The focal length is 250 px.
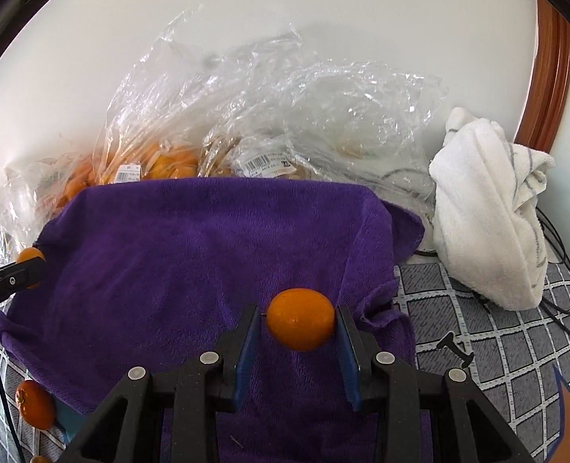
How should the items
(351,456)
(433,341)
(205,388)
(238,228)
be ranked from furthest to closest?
1. (238,228)
2. (433,341)
3. (351,456)
4. (205,388)

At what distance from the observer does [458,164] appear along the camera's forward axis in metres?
0.179

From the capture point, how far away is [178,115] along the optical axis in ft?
0.876

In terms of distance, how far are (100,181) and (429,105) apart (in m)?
0.435

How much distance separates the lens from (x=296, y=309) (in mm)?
104

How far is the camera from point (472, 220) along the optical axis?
150mm

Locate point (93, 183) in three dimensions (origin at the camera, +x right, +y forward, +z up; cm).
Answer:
(-28.9, 28.2, 7.8)

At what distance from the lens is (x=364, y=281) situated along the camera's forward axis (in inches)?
5.57

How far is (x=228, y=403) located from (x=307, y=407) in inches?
2.90

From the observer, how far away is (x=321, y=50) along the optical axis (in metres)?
0.240

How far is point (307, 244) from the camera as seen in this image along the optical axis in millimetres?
195

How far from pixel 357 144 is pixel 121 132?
1.027 ft

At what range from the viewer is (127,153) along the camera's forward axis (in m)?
0.271

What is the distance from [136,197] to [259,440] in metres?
0.239

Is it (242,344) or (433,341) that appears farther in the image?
(433,341)

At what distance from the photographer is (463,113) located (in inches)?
10.56

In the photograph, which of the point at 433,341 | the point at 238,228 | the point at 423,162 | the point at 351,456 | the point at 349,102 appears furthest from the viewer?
the point at 423,162

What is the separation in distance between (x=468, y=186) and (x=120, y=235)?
0.329 meters

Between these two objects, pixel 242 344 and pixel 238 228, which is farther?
pixel 238 228

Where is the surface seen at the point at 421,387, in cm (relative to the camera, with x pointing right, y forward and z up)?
(4.4, 5.8, -4.9)

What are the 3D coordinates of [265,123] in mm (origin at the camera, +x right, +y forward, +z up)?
(-22, 253, 120)

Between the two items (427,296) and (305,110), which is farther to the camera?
(305,110)

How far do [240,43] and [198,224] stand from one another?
0.229 metres
